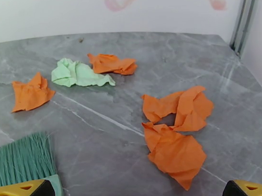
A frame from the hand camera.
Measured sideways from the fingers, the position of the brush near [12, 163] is 15 cm left.
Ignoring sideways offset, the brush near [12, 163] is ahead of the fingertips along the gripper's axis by 7 cm.
